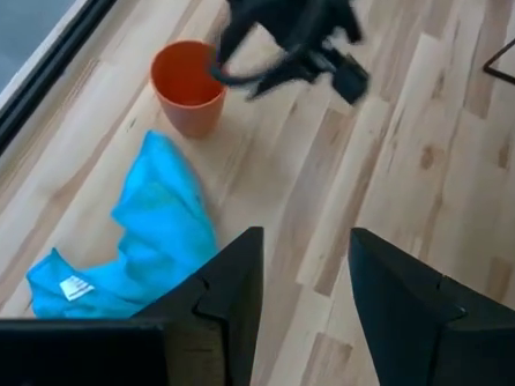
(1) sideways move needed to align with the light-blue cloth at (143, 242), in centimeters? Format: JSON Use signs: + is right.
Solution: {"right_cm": -14.8}
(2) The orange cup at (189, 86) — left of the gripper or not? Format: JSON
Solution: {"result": true}
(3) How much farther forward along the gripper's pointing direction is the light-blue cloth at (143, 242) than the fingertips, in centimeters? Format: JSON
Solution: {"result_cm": 23.9}
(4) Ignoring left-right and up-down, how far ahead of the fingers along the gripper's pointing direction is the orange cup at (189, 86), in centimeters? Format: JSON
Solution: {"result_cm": 36.1}
